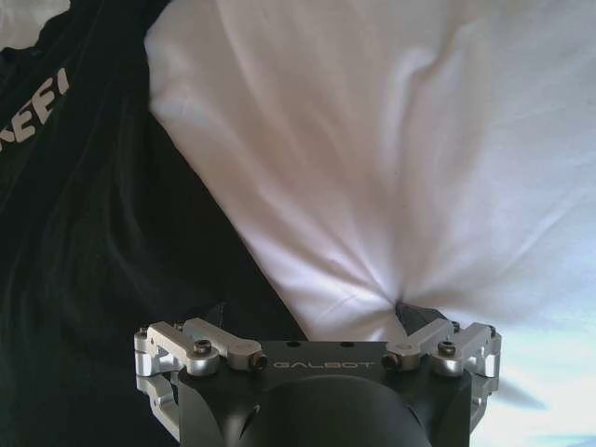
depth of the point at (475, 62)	19.3 cm
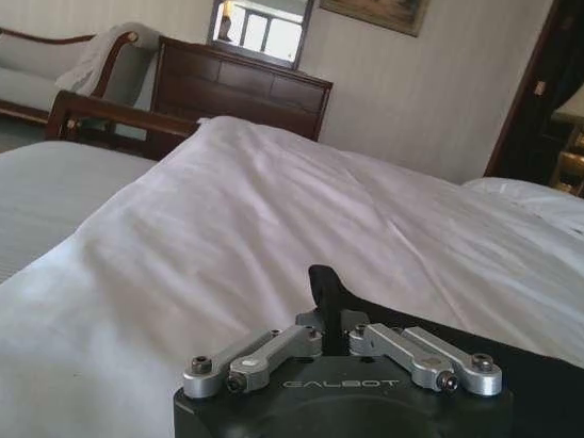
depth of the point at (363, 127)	346.2 cm
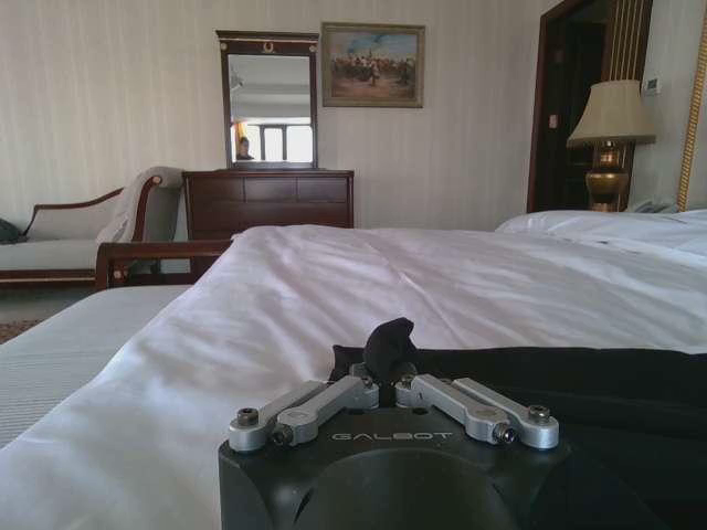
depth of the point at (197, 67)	324.0 cm
